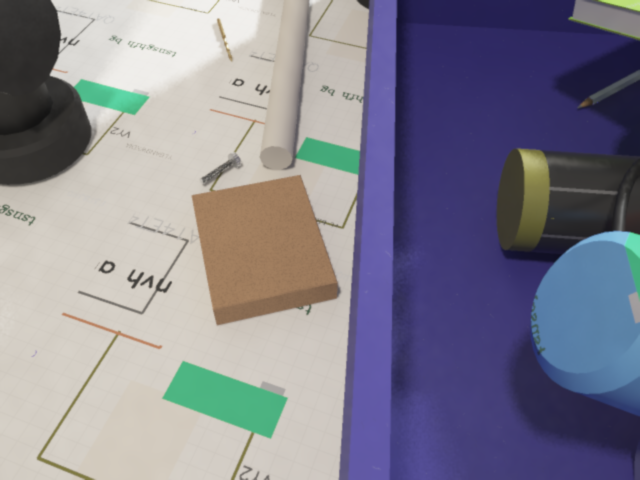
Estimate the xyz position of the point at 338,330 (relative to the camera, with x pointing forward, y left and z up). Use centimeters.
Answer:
(38.4, -1.2, -5.7)

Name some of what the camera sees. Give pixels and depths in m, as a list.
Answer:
- box (262, 249): 0.397 m

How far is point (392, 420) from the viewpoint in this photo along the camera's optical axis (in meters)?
0.34

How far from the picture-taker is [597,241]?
9.34 inches

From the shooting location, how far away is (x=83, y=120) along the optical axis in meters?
0.47

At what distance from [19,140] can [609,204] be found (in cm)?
40.2

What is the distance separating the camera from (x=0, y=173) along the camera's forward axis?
1.452 feet

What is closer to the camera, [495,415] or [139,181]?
[495,415]

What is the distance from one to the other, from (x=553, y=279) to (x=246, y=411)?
191 millimetres

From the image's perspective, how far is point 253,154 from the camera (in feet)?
1.57

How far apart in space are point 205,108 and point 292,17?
123mm

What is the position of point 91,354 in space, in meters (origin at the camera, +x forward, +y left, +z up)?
(0.372, 0.140, -0.070)

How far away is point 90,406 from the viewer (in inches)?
13.85

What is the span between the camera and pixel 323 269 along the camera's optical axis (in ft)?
1.27

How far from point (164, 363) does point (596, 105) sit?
0.41 meters

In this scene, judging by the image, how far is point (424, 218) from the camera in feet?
1.44

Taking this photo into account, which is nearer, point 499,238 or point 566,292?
point 566,292

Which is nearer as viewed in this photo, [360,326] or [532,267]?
[360,326]
